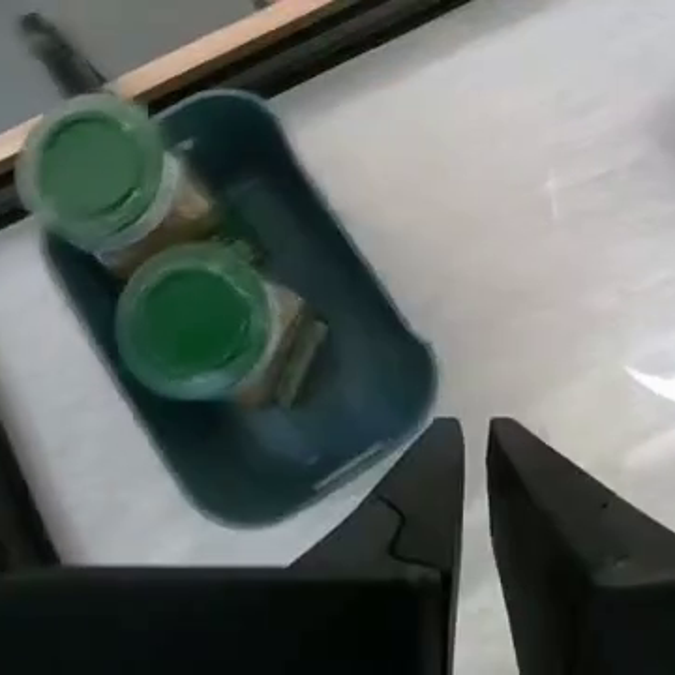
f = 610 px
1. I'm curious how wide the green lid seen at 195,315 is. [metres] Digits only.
0.043
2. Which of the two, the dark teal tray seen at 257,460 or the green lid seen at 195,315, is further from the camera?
dark teal tray
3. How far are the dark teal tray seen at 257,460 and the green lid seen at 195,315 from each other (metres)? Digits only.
0.116
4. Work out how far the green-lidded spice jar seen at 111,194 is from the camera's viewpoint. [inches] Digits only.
6.9
